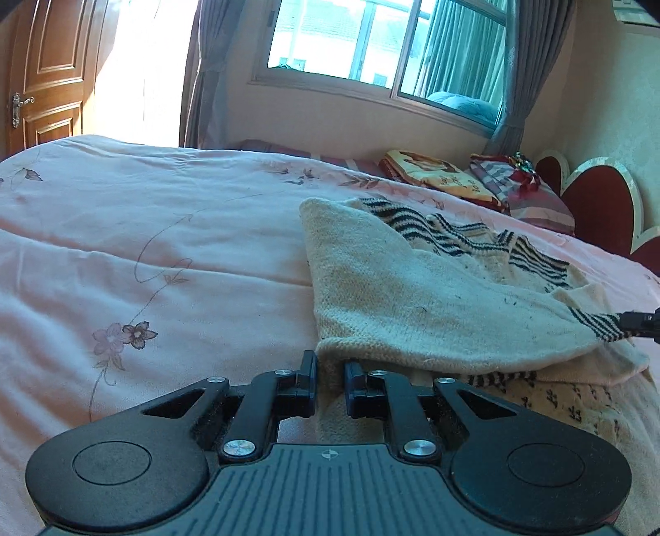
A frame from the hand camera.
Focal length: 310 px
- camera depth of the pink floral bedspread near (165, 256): 0.203 meters
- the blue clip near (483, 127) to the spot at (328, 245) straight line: no blue clip in view
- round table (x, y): can't see any round table
